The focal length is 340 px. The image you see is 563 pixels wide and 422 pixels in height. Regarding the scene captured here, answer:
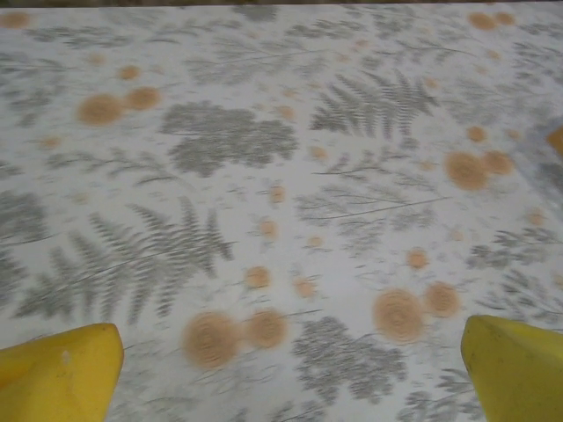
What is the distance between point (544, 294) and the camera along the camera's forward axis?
29.7 centimetres

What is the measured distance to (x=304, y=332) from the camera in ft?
0.849

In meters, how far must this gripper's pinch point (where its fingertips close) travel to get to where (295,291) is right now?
0.181

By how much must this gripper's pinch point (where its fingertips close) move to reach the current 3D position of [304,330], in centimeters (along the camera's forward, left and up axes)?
(16.6, -1.4, -5.6)

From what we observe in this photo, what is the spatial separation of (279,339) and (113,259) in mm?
142

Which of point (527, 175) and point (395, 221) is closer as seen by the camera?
point (395, 221)

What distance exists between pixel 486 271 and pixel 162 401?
0.280 metres

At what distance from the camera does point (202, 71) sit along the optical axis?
0.363 metres

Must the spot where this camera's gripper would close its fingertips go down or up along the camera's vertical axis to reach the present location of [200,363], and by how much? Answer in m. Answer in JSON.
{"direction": "down", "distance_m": 0.073}

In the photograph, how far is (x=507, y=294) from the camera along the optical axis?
0.293 metres

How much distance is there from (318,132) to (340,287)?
0.157 meters

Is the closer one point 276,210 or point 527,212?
point 276,210

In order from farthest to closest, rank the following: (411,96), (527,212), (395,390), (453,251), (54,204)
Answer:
(411,96) > (527,212) > (453,251) > (54,204) > (395,390)

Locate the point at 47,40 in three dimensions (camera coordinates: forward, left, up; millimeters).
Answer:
(356, 248, 179)

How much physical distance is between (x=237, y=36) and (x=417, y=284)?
1.080 ft

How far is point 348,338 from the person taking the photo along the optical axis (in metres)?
0.261

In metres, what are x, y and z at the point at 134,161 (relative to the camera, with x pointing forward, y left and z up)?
(0.306, 0.135, 0.045)

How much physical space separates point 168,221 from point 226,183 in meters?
0.060

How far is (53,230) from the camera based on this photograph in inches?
10.61

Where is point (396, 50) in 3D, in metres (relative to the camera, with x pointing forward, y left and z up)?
(0.418, -0.137, 0.198)

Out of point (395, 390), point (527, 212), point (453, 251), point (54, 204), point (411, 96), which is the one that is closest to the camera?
point (395, 390)

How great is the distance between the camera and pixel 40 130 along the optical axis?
307mm

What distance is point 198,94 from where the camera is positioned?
348mm

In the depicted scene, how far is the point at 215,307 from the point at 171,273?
44 millimetres

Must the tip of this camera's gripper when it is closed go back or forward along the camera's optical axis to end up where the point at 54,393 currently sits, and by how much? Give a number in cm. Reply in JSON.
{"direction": "back", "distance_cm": 2.4}

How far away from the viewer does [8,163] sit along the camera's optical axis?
0.289m

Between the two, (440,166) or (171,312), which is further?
(440,166)
